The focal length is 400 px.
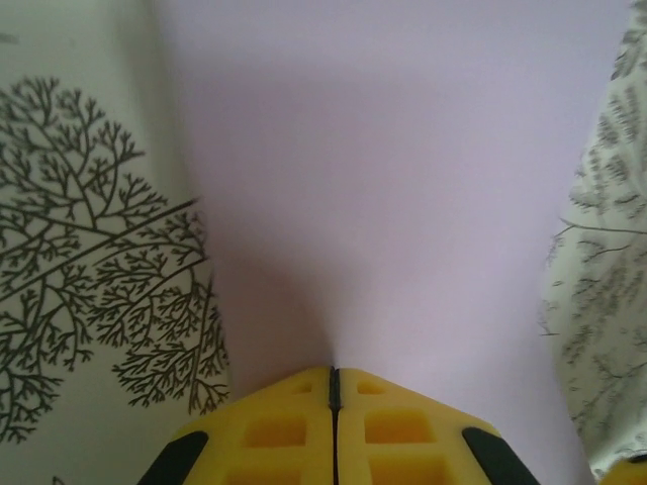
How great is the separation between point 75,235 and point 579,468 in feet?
0.672

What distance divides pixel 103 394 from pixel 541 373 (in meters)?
0.139

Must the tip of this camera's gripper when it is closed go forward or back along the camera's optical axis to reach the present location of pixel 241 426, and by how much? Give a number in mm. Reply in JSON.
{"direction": "back", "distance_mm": 27}

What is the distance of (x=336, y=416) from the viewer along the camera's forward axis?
0.069 meters

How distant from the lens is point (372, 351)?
103 mm

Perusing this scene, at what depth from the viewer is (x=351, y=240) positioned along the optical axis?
9.5 centimetres

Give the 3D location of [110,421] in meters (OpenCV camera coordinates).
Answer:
(-0.041, 0.034, 0.075)

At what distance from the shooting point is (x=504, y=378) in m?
0.132

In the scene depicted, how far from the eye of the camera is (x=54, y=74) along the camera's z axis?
6.3 centimetres

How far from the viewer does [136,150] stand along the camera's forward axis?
0.230 ft

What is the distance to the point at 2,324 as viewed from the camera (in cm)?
6.5

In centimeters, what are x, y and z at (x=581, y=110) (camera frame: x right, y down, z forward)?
(8.5, -4.4, 13.1)

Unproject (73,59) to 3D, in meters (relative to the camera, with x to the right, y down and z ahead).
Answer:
(-0.042, -0.030, 0.064)

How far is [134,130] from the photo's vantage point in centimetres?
7.0

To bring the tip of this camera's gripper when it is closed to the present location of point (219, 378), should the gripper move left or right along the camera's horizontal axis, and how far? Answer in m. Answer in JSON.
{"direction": "left", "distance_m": 0.025}

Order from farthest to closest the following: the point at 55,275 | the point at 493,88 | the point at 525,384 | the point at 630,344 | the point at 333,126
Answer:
1. the point at 630,344
2. the point at 525,384
3. the point at 493,88
4. the point at 333,126
5. the point at 55,275

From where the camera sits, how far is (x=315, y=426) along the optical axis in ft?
0.215

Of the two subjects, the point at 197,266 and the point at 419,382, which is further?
the point at 419,382

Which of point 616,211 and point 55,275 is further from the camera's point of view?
point 616,211

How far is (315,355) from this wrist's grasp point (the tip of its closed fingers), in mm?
9

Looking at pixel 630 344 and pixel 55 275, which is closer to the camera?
pixel 55 275

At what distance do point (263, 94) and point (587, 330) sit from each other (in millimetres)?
151

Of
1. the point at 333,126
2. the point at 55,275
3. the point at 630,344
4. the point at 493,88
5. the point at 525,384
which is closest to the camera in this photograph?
the point at 55,275

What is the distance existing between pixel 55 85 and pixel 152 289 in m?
0.038

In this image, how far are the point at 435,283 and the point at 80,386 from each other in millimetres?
86

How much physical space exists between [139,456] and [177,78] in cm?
7.4

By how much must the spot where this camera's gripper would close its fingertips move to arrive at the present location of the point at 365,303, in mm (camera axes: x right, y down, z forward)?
(8, -19, 6)
